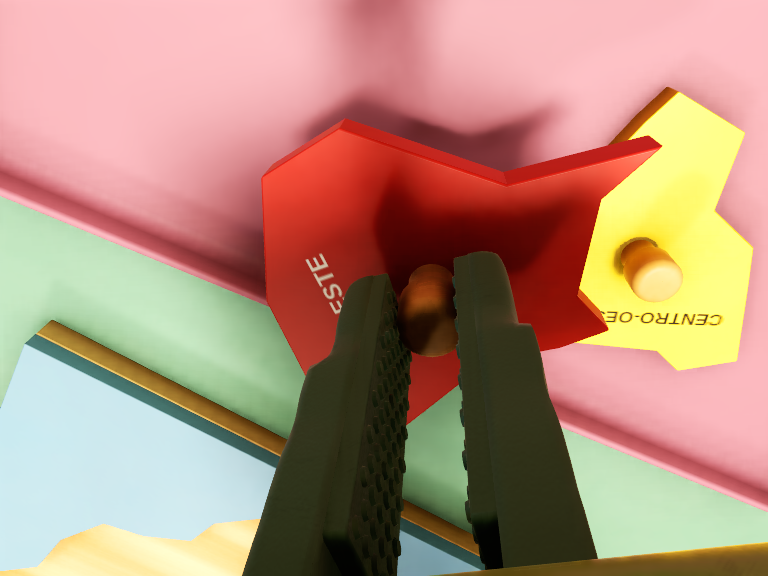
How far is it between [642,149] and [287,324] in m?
0.098

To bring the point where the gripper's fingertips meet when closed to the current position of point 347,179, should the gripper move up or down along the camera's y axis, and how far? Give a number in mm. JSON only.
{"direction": "up", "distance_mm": 21}

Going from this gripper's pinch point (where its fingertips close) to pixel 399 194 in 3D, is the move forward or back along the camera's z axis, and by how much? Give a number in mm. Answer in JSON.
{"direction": "back", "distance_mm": 18}

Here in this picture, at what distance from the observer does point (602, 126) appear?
0.604 feet

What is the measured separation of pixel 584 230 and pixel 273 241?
76mm

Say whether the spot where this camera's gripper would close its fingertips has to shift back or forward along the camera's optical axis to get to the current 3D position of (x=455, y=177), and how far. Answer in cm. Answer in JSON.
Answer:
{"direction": "back", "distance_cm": 2.1}

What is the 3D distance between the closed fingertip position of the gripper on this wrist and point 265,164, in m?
0.089

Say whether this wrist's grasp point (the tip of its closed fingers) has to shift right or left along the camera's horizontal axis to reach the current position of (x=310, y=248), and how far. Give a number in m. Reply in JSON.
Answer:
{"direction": "left", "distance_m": 0.031}

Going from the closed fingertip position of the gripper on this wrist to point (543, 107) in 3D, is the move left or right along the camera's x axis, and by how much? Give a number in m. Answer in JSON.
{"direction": "right", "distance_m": 0.041}

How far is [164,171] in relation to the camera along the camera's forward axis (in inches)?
8.05

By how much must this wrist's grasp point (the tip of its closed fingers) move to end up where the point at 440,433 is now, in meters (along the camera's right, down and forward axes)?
(0.015, 0.076, 0.120)

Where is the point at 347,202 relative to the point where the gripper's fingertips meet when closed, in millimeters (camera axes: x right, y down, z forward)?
(-22, -16, -15)

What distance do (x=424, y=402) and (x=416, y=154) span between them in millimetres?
74

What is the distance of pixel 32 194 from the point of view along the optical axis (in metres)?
0.200

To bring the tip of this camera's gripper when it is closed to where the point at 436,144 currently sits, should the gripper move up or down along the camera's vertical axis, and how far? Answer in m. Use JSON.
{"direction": "up", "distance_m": 0.046}

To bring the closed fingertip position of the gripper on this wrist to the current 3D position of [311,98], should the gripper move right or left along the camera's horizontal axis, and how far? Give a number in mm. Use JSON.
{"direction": "left", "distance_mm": 38}

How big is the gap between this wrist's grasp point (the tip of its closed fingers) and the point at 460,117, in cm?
6.9

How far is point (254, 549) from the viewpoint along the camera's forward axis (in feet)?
0.229

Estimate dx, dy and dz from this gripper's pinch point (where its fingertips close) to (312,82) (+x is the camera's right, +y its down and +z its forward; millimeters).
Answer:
(-37, -66, 39)

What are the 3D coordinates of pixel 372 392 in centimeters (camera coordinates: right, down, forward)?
(-0.2, 1.8, 9.3)
